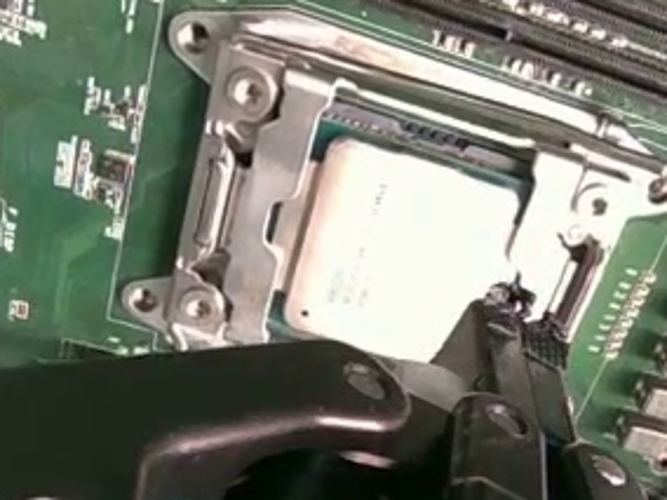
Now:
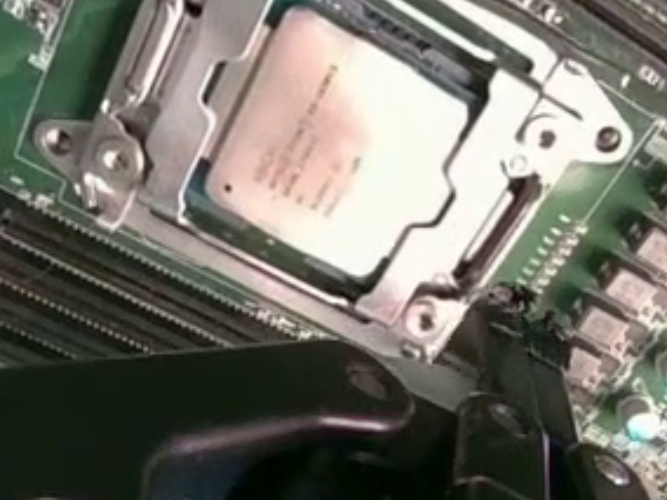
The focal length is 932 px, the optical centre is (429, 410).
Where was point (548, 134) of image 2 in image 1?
[600, 202]
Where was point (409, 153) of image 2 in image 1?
[469, 246]
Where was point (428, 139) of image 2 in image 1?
[484, 230]
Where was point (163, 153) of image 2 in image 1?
[240, 293]
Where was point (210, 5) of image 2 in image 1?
[258, 155]
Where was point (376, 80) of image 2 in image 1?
[424, 188]
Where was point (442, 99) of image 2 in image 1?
[490, 191]
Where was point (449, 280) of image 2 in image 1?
hidden
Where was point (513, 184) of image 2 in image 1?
[574, 253]
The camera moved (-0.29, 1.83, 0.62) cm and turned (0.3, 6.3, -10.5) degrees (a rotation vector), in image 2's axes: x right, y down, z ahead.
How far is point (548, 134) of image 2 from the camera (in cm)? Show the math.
In image 1: (600, 202)
Lens distortion: small
Corrected for the turn = (600, 202) rotated by (-0.3, -6.3, 10.5) degrees = (530, 235)
Disparity in y = 235 - 134 = 101 px
Pixels from centre = 235 - 410 = -175 px
Depth = (focal length × move down - pixels from centre × move ahead) / disparity = (932 × 1.83 - (-175) × 0.62) / 101 = (1705.56 - (-108.5)) / 101 = 1814.06 / 101 = 18.0 cm
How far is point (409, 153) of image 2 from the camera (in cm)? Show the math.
In image 1: (469, 246)
Lens distortion: small
Corrected for the turn = (469, 246) rotated by (-0.3, -6.3, 10.5) degrees = (396, 252)
Disparity in y = 252 - 153 = 99 px
Pixels from centre = 252 - 410 = -158 px
Depth = (focal length × move down - pixels from centre × move ahead) / disparity = (932 × 1.83 - (-158) × 0.62) / 99 = (1705.56 - (-97.96)) / 99 = 1803.52 / 99 = 18.2 cm
